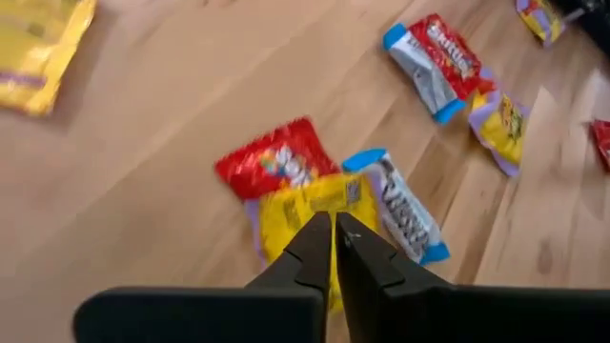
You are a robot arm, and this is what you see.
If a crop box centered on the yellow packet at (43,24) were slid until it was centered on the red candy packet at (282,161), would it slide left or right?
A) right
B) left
A
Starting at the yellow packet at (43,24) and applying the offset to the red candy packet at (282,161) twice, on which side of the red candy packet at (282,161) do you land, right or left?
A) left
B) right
B
